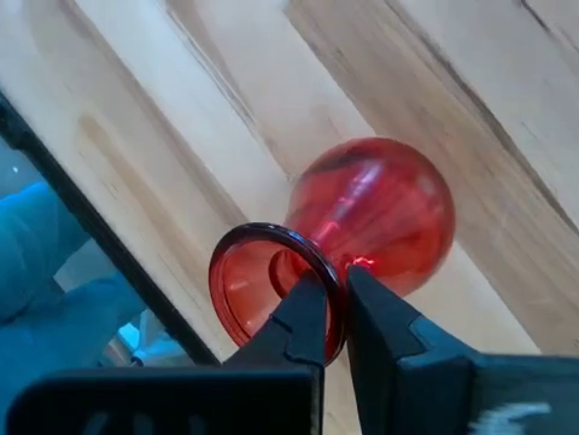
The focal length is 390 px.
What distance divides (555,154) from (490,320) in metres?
0.086

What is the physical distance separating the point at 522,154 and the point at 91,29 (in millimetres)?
237

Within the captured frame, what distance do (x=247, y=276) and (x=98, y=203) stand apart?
200 mm

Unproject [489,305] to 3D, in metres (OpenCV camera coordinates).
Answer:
(0.099, 0.043, 0.192)

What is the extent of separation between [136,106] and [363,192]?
0.164 m

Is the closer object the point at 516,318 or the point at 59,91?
the point at 516,318

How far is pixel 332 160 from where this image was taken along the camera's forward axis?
0.489 ft

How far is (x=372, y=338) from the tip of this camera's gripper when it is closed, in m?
0.038

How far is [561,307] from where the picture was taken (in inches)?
7.03

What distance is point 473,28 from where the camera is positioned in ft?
0.509

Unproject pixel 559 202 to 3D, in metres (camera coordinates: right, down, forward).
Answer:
(0.116, -0.006, 0.165)

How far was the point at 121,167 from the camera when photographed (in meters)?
0.252

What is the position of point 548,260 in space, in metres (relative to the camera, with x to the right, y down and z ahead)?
(0.117, 0.019, 0.174)

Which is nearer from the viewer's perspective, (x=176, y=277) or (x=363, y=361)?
(x=363, y=361)

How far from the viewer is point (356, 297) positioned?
0.276 feet

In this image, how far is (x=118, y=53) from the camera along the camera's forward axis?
22.4 cm

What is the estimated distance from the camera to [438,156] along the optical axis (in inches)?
6.98

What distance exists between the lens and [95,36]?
0.741ft

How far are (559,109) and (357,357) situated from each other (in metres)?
0.138

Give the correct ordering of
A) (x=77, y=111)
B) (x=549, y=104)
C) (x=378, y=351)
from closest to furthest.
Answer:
(x=378, y=351), (x=549, y=104), (x=77, y=111)

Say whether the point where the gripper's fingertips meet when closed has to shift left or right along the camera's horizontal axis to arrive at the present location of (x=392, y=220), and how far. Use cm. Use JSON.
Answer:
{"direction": "right", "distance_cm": 2.1}

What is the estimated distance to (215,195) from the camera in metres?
0.232

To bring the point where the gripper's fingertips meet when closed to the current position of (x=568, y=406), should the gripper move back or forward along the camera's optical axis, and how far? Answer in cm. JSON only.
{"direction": "back", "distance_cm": 7.4}

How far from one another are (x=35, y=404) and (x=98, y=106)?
0.243 m

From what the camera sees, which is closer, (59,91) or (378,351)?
(378,351)

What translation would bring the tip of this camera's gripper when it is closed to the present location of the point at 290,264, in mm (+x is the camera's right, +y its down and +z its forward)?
(-12, -5, 1)

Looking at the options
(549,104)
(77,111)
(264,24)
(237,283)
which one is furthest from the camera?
(77,111)
